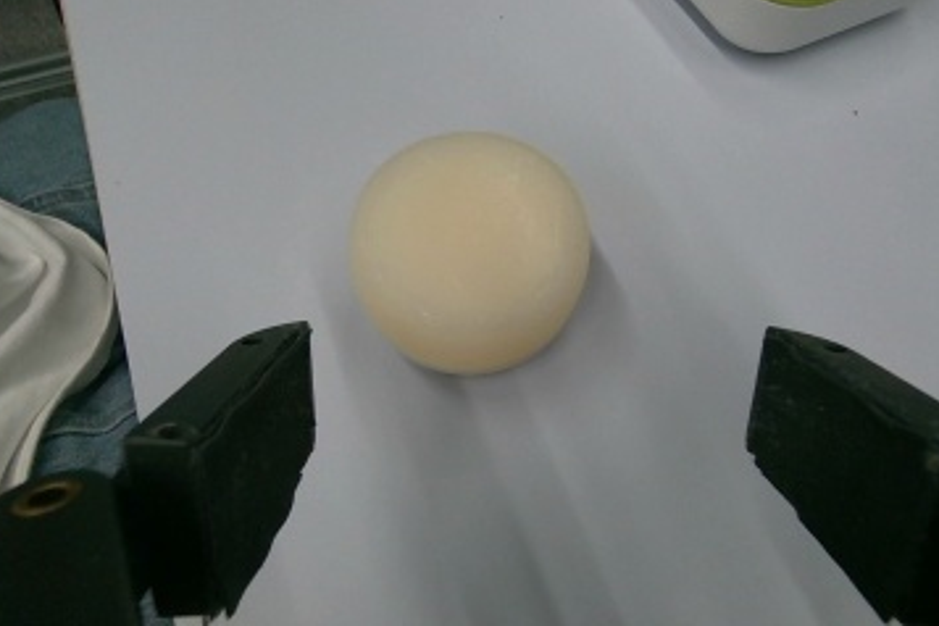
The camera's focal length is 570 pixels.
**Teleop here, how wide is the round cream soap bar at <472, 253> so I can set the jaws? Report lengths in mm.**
63 millimetres

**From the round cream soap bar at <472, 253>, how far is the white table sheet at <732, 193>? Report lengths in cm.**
10.4 centimetres

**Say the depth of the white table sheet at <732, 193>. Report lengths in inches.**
7.5 inches

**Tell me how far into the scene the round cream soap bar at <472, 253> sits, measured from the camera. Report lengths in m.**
0.141 metres

